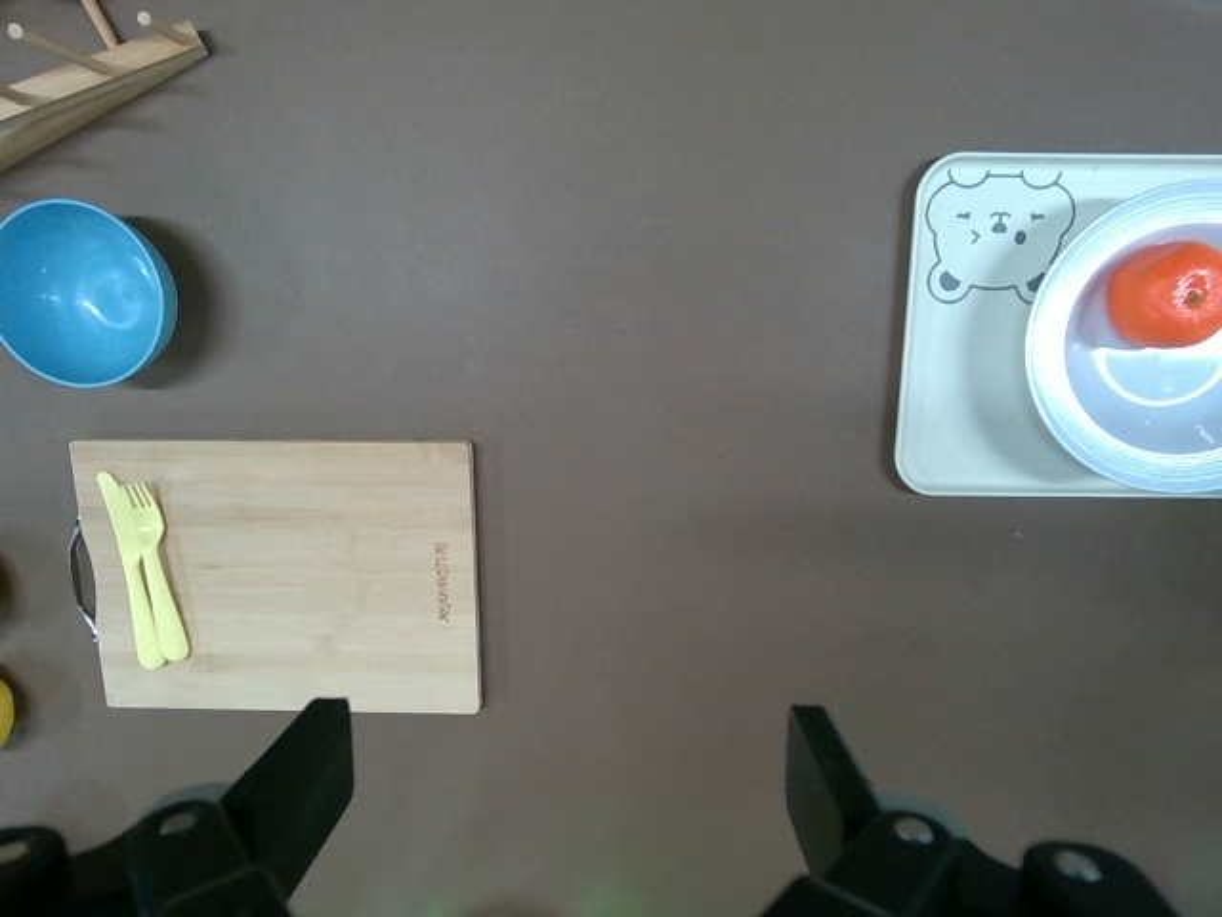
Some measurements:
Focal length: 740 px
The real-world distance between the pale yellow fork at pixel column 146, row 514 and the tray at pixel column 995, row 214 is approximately 72 cm.
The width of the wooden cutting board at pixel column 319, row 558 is 32 cm.
